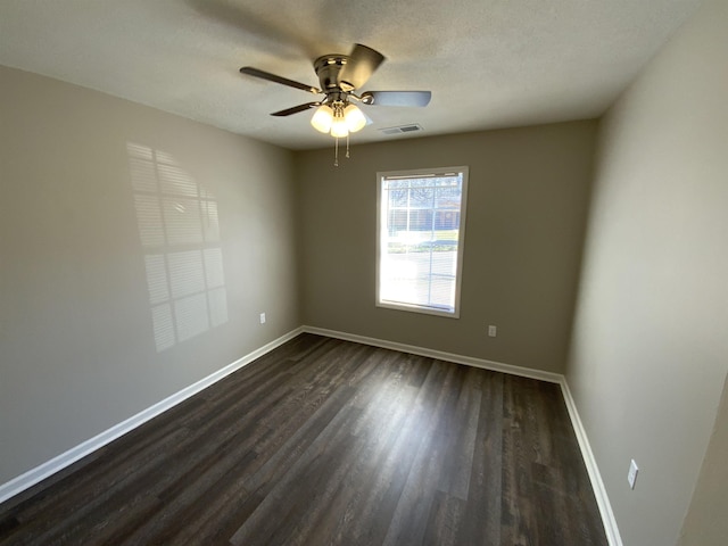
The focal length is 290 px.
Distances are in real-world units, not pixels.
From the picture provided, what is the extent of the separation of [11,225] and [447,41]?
2488 mm

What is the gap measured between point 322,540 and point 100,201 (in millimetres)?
2434

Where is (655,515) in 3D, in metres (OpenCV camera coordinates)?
(1.11, 0.93, 1.11)

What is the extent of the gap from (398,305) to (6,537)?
3.12 m

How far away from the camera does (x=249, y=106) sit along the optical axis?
2.15 meters

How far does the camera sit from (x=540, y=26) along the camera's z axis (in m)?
1.25

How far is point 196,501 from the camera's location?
5.41 feet

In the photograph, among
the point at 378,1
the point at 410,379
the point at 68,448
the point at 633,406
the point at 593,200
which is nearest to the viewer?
the point at 378,1

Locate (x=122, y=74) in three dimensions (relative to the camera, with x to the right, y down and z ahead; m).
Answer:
(-1.40, -1.15, 1.68)

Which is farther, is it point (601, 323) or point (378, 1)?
point (601, 323)

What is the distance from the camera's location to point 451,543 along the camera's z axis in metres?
1.43

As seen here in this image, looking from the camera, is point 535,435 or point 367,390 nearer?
point 535,435

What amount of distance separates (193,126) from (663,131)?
10.2 feet

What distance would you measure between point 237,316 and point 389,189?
218 centimetres

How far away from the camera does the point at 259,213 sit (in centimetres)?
323

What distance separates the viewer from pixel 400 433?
2.17 metres

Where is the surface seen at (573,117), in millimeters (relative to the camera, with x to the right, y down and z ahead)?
(1718, -1271, 2375)

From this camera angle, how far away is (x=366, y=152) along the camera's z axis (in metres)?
3.29

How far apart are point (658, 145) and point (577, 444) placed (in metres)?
1.94

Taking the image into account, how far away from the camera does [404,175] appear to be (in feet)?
10.4

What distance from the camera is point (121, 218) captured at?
2051 millimetres

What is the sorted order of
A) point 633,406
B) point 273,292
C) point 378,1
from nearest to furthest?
point 378,1 < point 633,406 < point 273,292

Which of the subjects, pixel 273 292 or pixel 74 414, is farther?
pixel 273 292
